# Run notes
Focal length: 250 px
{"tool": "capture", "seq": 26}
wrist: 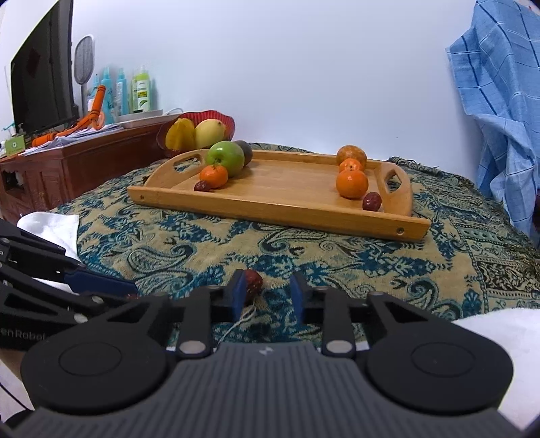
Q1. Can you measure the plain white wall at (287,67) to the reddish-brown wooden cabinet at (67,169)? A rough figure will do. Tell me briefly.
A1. Just about 26 inches.

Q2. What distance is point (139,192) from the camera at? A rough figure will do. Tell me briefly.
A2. Looks like 12 inches.

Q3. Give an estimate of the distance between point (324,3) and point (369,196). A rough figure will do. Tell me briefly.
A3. Roughly 27 inches.

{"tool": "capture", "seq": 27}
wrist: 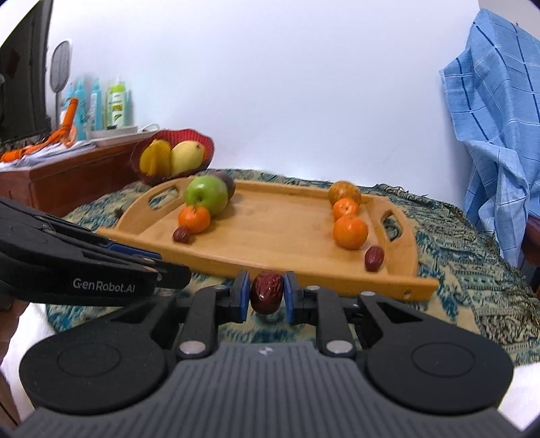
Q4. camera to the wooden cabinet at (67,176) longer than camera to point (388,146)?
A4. No

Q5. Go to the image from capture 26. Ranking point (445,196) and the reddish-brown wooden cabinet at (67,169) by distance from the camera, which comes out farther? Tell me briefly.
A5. The more distant is the reddish-brown wooden cabinet at (67,169).

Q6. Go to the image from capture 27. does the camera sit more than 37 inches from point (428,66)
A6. No

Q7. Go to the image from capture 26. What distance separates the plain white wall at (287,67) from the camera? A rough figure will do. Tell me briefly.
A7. Around 27 inches.

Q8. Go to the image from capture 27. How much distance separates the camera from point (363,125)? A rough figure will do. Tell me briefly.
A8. About 25 inches.

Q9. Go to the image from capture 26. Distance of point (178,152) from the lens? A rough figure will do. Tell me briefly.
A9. 23 inches or so.

